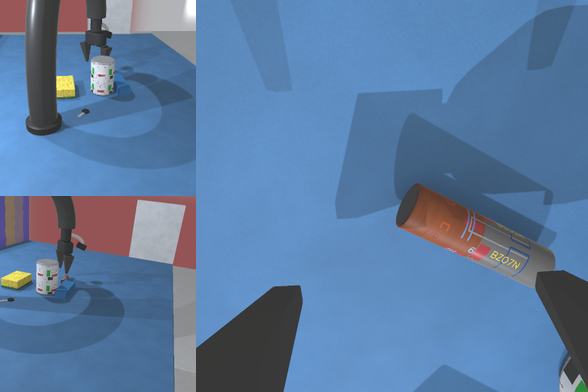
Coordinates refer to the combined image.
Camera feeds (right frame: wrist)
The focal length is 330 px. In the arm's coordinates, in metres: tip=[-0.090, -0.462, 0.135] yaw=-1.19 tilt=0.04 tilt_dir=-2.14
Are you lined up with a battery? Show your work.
Battery: pixel (473, 235)
Going straight down, the gripper lands at: (407, 229)
Error right in the image ≈ 0.023 m
Error up in the image ≈ 0.006 m
Image right, in the arm's axes = (cos(yaw), sin(yaw)) = (cos(-1.19), sin(-1.19)) = (0.372, -0.928)
Image up, in the arm's axes = (-sin(yaw), cos(yaw)) = (0.928, 0.372)
Move = error right · image right + error up · image up = 0.023 · (0.372, -0.928) + 0.006 · (0.928, 0.372) = (0.014, -0.019) m
Target = tip + move = (-0.090, -0.462) + (0.014, -0.019) = (-0.076, -0.481) m
Length of the move = √(0.014² + (-0.019)²) = 0.024 m
Lined up (within 0.02 m)? 0.024 ≥ 0.02, so no
